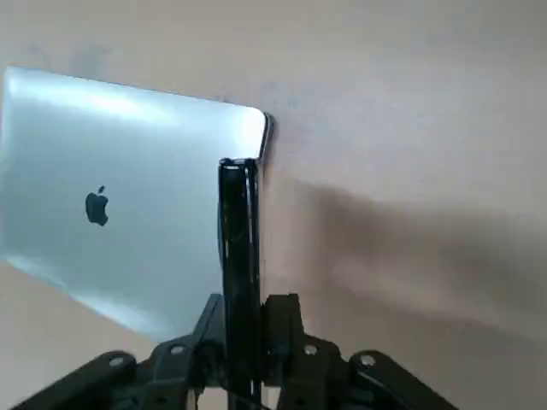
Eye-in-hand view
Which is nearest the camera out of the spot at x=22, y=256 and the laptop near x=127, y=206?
laptop near x=127, y=206
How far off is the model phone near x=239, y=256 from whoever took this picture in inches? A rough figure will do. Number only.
4
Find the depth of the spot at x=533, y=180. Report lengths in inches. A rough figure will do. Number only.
7
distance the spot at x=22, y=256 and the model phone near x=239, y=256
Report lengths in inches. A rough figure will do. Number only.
14
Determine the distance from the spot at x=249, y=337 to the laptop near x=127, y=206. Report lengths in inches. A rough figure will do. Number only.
9
